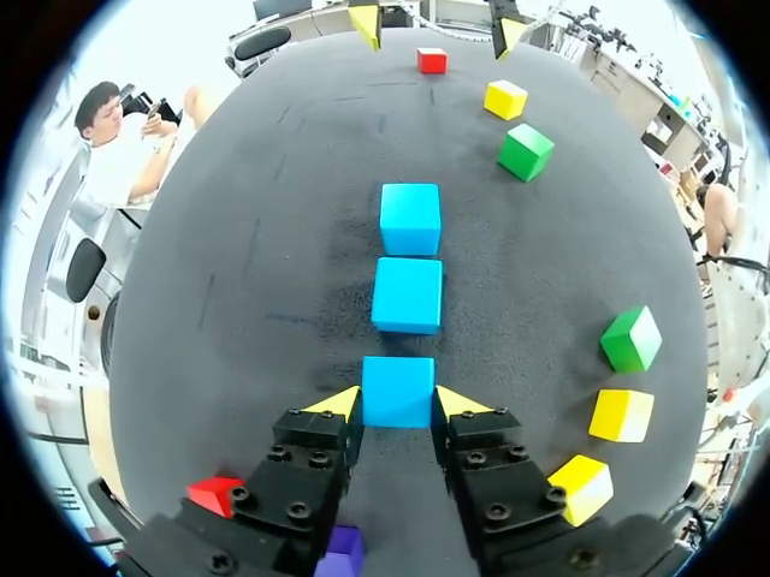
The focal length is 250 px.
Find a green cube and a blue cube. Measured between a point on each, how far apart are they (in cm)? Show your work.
Green cube: pixel (525, 153), depth ≈ 14.2 cm
Blue cube: pixel (410, 209), depth ≈ 12.3 cm
Gap in the image plane ≈ 10.1 cm
Depth gap = 14.2 − 12.3 = 1.9 cm
Straight-line distance = √(gap in the image plane² + depth gap²) = √(10.1² + 1.9²) = 10.3 cm
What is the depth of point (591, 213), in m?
0.153
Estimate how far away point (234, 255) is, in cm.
15.7
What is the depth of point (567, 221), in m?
0.151
